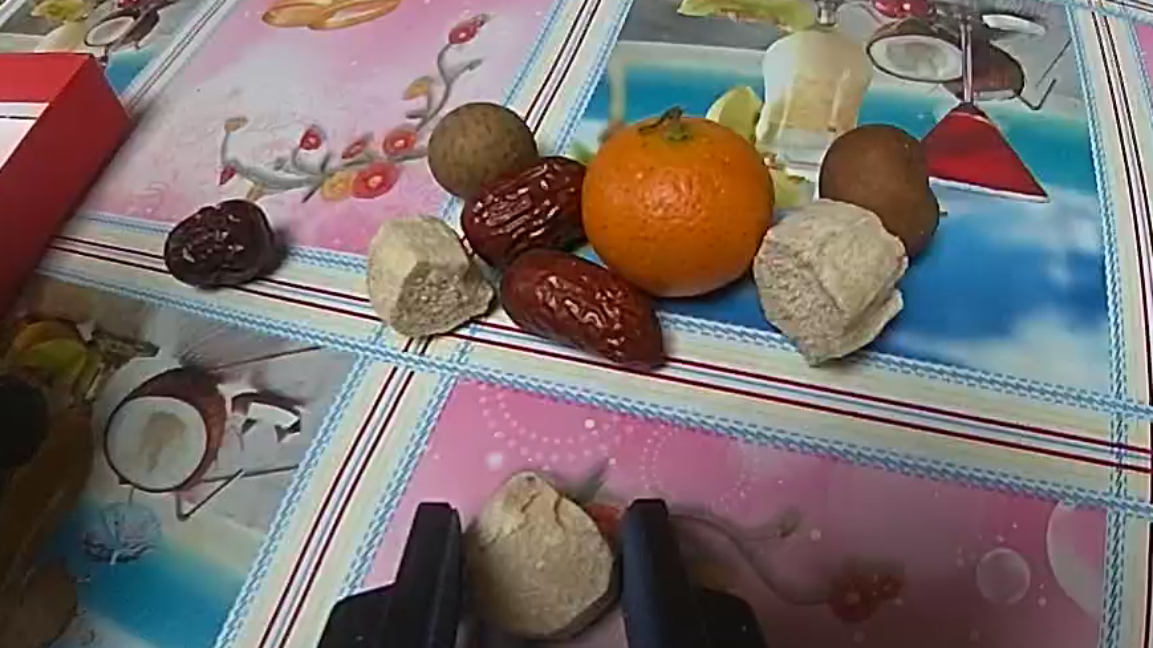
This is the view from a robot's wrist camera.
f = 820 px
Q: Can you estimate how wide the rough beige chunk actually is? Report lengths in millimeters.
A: 24 mm
